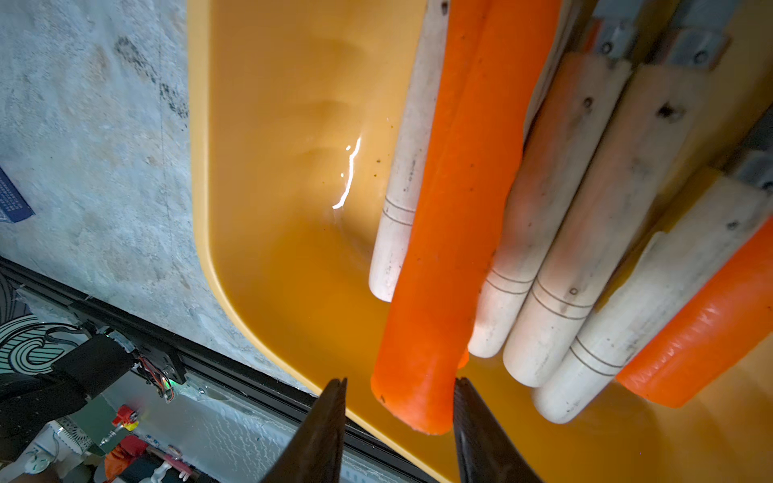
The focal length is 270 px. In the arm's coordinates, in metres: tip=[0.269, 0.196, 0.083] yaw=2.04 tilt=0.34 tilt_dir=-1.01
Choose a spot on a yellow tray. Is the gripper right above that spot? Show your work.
Yellow tray: pixel (259, 188)
Spot straight below the gripper: (438, 271)
Gap right in the image ≈ -0.065 m
Gap up in the image ≈ 0.054 m
Image right, in the arm's axes = (cos(yaw), sin(yaw)) = (cos(2.04), sin(2.04)) = (-0.452, 0.892)
Image up, in the arm's axes = (-sin(yaw), cos(yaw)) = (-0.892, -0.452)
Move = gap right * image right + gap up * image up = -0.065 * (-0.452, 0.892) + 0.054 * (-0.892, -0.452) = (-0.019, -0.082) m
New position = tip + move = (0.269, 0.196) + (-0.019, -0.082) = (0.250, 0.114) m
Length of the move = sqrt((-0.019)^2 + (-0.082)^2) = 0.084 m
Lined up (within 0.02 m)? 0.084 >= 0.02, so no
